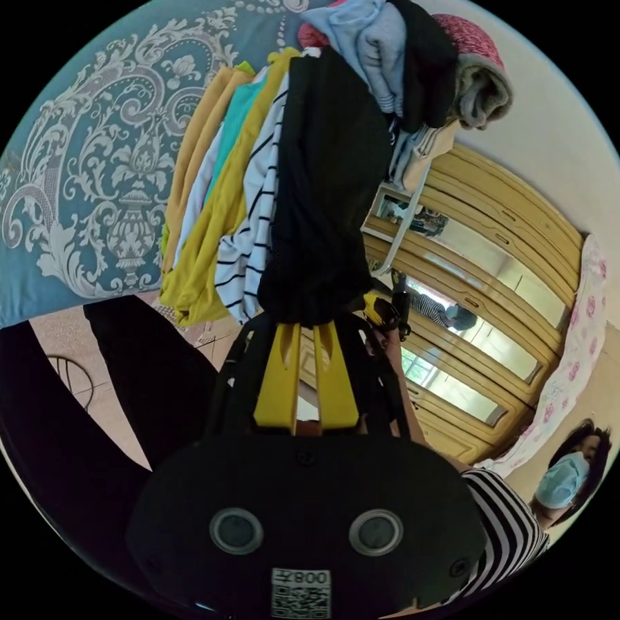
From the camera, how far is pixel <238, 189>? 0.151 m.
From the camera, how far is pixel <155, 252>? 0.222 m.
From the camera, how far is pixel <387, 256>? 0.823 m.
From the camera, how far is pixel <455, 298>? 0.788 m.
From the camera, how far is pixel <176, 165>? 0.172 m.
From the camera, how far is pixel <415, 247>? 0.809 m.
